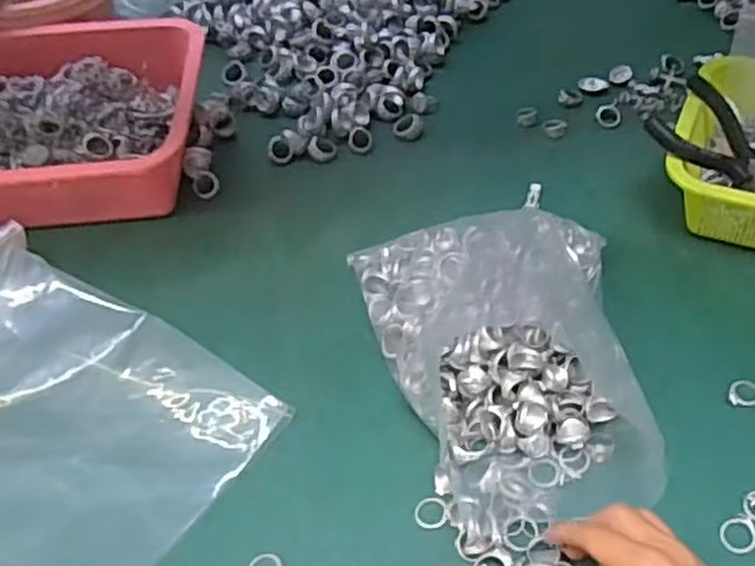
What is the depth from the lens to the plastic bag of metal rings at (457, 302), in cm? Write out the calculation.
Edges: (466, 215), (559, 520)
Real span across the line of sight: about 22.3 cm
Apparent span = sqrt((559 - 466)^2 + (520 - 215)^2) = 319 px
Focal length: about 750 px
Distance from the camera = focal length * real span / apparent span = 750 * 22.3 / 319 = 52.4 cm
